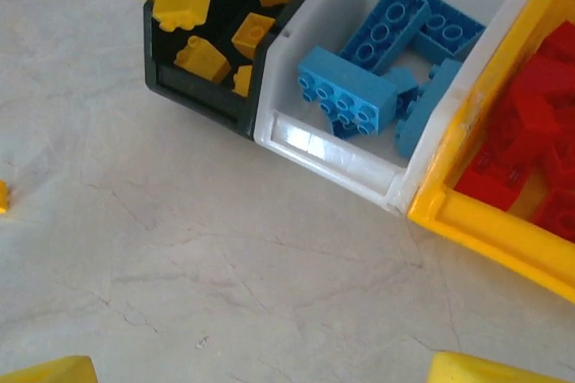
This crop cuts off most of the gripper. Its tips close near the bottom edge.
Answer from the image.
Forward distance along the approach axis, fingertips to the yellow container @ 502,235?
Roughly 0.123 m.

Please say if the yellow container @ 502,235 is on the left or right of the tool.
Right.

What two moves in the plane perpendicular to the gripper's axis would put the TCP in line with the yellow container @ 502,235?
Right 0.132 m; down 0.028 m.

